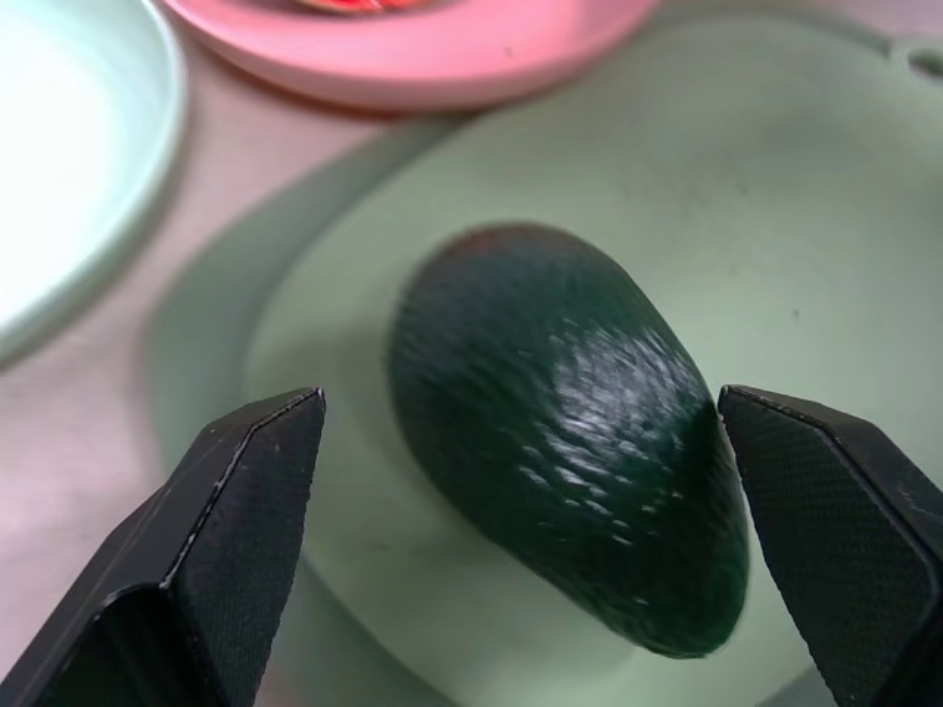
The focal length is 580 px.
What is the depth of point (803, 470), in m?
0.077
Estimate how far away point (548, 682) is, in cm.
11.5
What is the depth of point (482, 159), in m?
0.185
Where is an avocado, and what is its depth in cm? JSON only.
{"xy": [568, 442], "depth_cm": 9.2}
